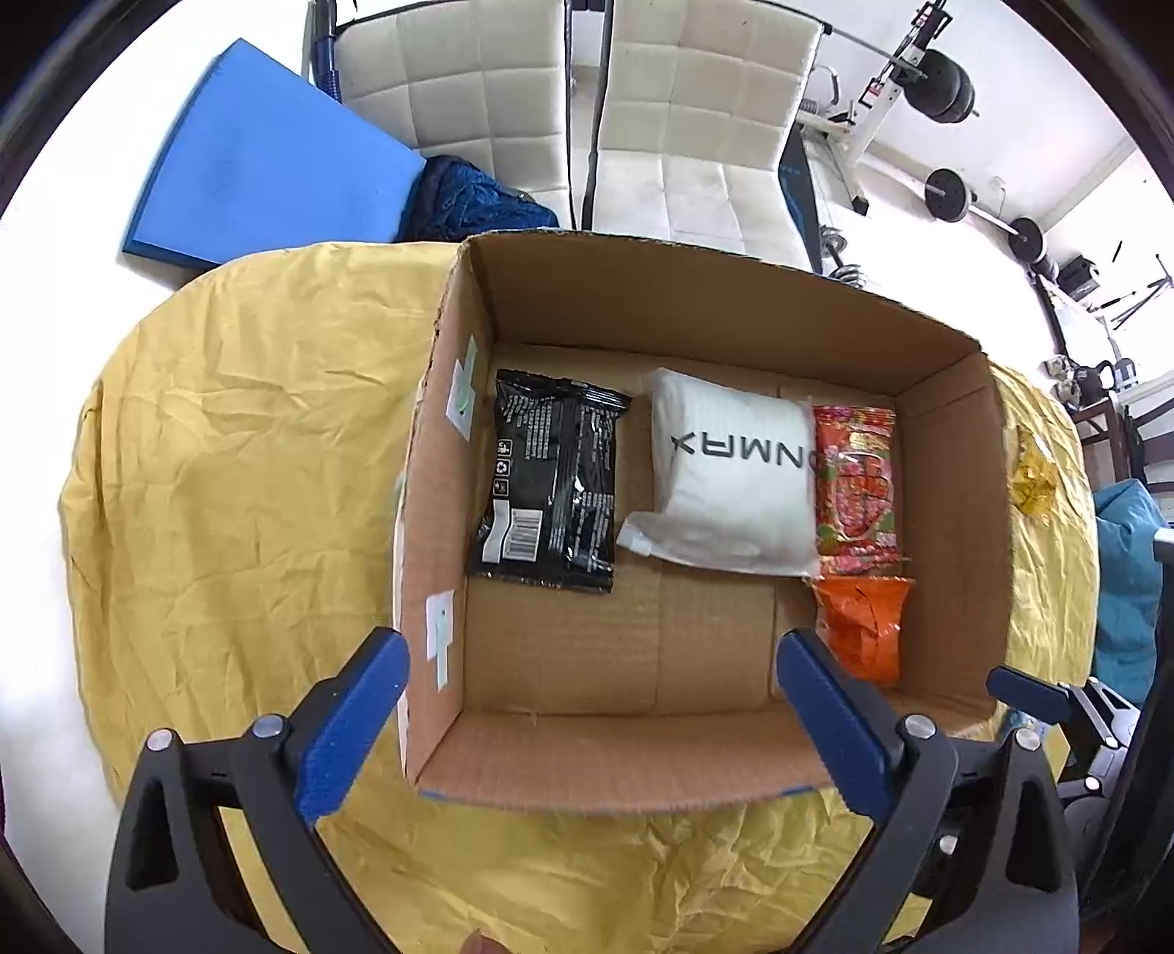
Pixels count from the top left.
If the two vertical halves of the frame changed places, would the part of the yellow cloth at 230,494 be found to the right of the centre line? yes
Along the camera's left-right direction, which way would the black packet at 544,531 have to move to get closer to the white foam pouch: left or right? right
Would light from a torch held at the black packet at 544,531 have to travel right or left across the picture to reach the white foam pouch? right
